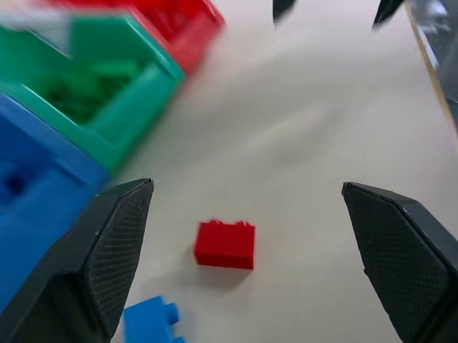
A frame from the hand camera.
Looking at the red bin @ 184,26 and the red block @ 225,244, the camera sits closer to the red block.
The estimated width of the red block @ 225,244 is 31mm.
